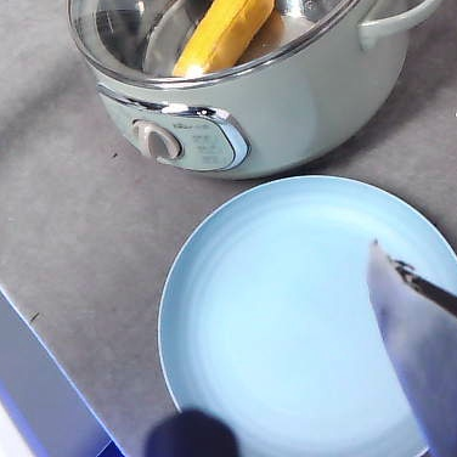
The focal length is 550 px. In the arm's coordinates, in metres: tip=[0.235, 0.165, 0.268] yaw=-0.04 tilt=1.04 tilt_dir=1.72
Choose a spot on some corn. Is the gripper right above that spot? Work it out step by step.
Corn: pixel (225, 22)
Where the gripper would land: (309, 451)
Gap right in the picture ≈ -0.015 m
Gap up in the picture ≈ 0.286 m
Picture right, in the arm's axes = (cos(yaw), sin(yaw)) = (cos(-0.04), sin(-0.04)) = (0.999, -0.040)
Picture up, in the arm's axes = (-sin(yaw), cos(yaw)) = (0.040, 0.999)
Move = gap right × picture right + gap up × picture up = -0.015 × (0.999, -0.040) + 0.286 × (0.040, 0.999) = (-0.004, 0.286) m
New position = tip + move = (0.235, 0.165) + (-0.004, 0.286) = (0.231, 0.451) m
Distance to move = √((-0.004)² + 0.286²) = 0.286 m
Lined up (within 0.02 m)? 0.286 ≥ 0.02, so no
